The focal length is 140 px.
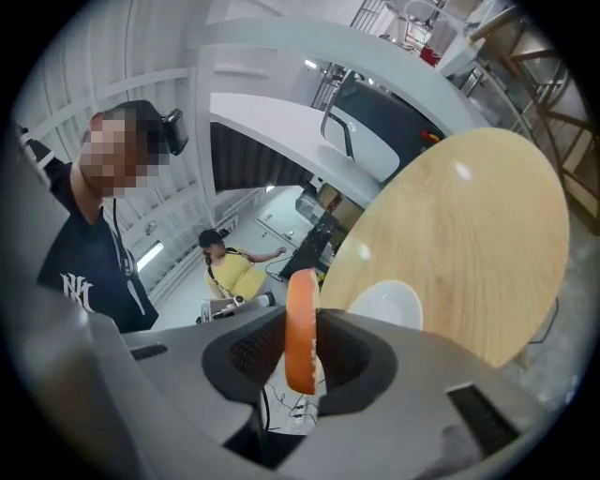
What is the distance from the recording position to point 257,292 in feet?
3.015

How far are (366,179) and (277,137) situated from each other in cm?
81.5

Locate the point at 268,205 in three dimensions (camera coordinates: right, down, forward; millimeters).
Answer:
(-899, -934, 3798)

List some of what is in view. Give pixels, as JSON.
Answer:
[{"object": "bread slice", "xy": [301, 328]}, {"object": "plate", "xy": [384, 305]}]

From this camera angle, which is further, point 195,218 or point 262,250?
point 262,250

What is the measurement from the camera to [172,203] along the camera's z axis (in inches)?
56.01

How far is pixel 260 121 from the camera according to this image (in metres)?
1.099

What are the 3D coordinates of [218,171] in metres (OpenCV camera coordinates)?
(-1.200, -1.001, 1.794)

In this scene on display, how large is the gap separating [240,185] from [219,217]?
2.375 ft

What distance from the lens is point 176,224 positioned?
178.4 centimetres

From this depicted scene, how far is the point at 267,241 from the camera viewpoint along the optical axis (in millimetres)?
3270

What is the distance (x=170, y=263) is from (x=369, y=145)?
131.37 inches

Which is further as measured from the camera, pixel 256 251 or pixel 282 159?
pixel 256 251

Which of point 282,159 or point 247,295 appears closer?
point 247,295

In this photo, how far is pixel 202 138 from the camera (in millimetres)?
1147

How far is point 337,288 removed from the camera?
0.326 m

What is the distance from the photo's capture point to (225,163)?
1.767m

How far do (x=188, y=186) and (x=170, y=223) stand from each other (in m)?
0.627
